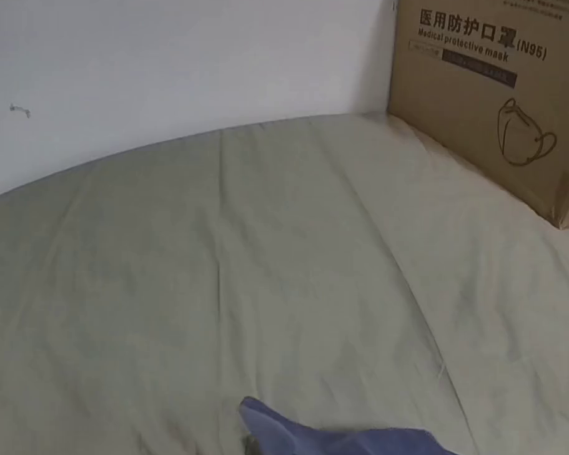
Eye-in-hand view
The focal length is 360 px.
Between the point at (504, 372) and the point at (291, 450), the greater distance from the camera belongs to the point at (504, 372).
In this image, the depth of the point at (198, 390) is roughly 28.2cm.
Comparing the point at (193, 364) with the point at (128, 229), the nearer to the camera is the point at (193, 364).
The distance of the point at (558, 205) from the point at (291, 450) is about 62.2cm.
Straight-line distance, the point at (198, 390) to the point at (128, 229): 31.7cm.
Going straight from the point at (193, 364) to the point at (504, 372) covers 30.5cm.
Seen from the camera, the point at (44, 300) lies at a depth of 39.2cm.
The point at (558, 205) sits 52.8cm from the camera.
